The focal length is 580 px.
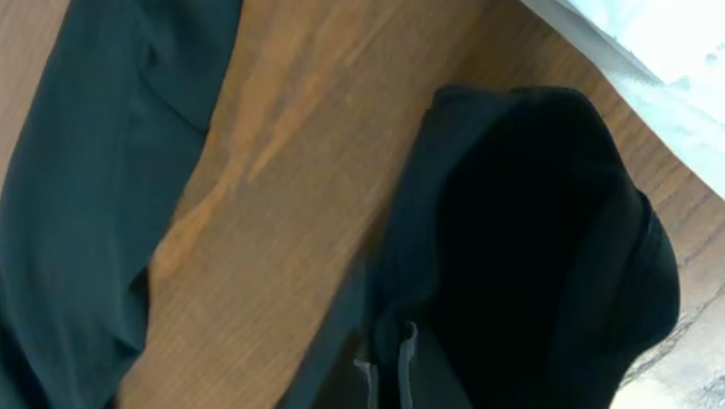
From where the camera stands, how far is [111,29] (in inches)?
11.30

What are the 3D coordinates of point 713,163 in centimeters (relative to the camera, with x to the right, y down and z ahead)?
(11.3, -1.3, 18.1)

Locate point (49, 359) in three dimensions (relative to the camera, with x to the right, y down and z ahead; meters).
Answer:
(-0.187, 0.092, 0.359)

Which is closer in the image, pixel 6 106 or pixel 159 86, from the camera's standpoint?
pixel 159 86

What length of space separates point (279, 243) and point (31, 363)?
198 millimetres

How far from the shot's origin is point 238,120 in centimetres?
27.8

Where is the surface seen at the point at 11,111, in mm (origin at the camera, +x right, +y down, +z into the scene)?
(-216, -58, 358)

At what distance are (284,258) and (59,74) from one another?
0.531 feet

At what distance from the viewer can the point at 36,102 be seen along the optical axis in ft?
1.058

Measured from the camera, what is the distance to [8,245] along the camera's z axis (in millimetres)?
345

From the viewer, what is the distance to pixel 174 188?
0.981 ft

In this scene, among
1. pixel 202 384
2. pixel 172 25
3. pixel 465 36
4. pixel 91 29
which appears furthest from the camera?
pixel 202 384

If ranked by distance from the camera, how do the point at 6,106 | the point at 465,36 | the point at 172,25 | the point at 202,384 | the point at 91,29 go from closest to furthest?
the point at 465,36
the point at 172,25
the point at 91,29
the point at 202,384
the point at 6,106

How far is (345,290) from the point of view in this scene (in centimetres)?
26.8

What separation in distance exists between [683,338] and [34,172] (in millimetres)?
327

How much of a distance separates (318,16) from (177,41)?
2.80 inches

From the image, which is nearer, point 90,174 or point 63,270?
point 90,174

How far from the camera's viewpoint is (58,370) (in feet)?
1.177

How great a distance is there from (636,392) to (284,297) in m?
0.156

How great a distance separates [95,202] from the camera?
1.048 feet

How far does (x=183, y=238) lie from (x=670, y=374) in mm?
231

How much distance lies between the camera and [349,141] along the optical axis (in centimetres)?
25.2

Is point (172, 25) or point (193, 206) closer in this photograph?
point (172, 25)
